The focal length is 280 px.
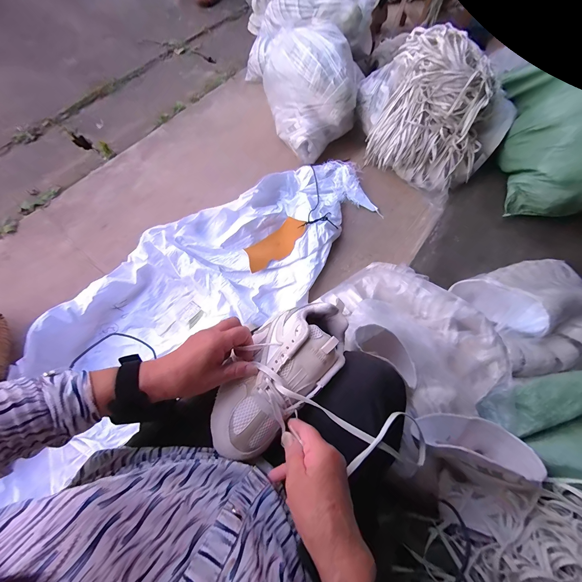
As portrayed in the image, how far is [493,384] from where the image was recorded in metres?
0.59

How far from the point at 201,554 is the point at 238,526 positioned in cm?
4.0

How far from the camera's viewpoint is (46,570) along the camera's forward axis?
15.5 cm

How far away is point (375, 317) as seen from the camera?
0.63 m

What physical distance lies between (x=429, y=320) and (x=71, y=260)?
1099 millimetres

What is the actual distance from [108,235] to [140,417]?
81.1cm

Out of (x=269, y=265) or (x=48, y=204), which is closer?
(x=269, y=265)

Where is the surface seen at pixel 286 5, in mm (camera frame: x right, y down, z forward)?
(-17, -1196, 1155)

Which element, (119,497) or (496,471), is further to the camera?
(496,471)

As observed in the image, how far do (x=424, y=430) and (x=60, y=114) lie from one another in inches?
70.45

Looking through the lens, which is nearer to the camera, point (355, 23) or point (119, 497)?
point (119, 497)

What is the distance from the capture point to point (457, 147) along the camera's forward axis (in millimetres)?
948

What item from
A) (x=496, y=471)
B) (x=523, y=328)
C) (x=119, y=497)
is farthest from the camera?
(x=523, y=328)

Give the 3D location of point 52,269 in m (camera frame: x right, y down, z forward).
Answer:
(-0.777, -0.071, 0.898)

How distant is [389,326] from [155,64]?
1.72 metres

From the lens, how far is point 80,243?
921 mm

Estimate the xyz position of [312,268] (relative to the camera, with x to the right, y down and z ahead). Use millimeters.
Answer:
(68, -70, 860)

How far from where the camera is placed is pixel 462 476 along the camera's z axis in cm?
52.2

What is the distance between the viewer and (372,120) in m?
1.01

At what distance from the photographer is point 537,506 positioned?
1.630 feet

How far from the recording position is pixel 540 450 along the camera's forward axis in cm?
52.6

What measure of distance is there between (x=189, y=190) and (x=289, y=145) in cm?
43.4

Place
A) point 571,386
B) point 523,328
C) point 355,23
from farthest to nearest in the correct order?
point 355,23
point 523,328
point 571,386
